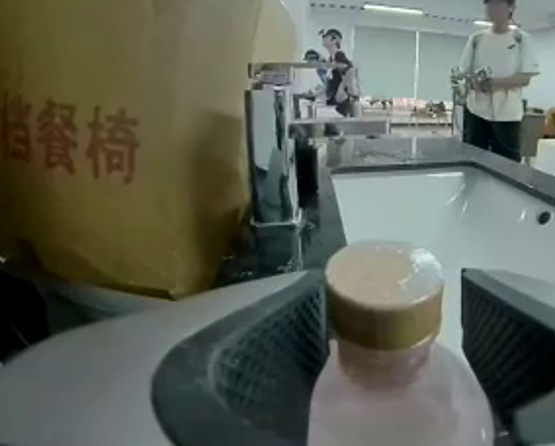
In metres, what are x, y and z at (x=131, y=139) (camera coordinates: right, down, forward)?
(-0.186, -0.092, 0.374)

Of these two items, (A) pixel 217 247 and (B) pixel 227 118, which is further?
(A) pixel 217 247

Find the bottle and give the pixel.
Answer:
[397, 421]

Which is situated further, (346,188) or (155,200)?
(346,188)

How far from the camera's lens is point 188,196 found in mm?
398

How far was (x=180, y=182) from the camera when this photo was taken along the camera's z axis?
1.284ft

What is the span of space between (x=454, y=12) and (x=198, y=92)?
535.2 centimetres

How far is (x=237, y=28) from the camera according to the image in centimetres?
31.2

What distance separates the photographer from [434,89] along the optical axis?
4.117m

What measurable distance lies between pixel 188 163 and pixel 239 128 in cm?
7.7

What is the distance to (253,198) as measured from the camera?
332 mm

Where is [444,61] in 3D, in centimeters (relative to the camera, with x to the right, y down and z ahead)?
(272.8, -269.4, 391.4)

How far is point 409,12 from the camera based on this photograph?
3.703m

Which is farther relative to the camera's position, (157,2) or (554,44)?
(554,44)

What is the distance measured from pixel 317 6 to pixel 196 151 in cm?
536.6

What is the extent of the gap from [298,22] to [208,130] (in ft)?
4.944

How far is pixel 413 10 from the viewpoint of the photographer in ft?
11.848

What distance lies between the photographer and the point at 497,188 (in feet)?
1.402
